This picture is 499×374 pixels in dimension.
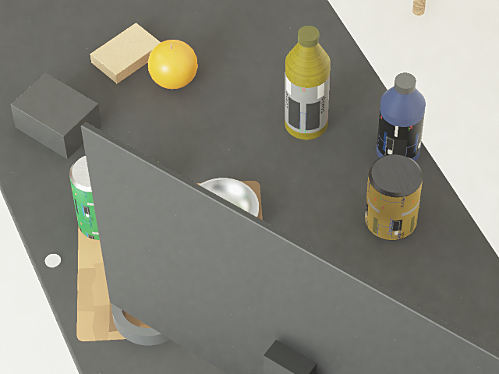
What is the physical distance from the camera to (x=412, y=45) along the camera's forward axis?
334.2cm

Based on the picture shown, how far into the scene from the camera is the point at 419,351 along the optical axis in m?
1.50

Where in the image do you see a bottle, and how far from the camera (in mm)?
[401, 118], 2092 mm

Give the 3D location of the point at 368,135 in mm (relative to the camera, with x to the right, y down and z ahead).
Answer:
(177, -76, 2215)

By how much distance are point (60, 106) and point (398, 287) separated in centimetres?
56.4

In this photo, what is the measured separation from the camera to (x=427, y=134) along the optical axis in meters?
3.19

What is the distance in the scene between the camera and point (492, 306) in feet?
6.66

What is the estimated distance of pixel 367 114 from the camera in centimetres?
224.0

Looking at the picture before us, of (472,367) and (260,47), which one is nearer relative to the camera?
(472,367)

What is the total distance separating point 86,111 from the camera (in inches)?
85.90

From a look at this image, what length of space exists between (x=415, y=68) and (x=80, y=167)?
4.669 ft

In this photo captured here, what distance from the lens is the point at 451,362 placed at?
4.868 ft

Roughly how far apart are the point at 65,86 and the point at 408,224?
0.55 m

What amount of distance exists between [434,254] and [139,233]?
54.3 cm

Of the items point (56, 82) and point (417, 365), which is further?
point (56, 82)

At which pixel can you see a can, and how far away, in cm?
[393, 196], 201.4 cm

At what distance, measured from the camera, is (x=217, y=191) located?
2.14 m

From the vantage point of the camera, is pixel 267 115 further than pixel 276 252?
Yes

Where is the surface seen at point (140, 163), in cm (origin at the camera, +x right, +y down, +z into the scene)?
(-11.6, -2.5, 158.6)
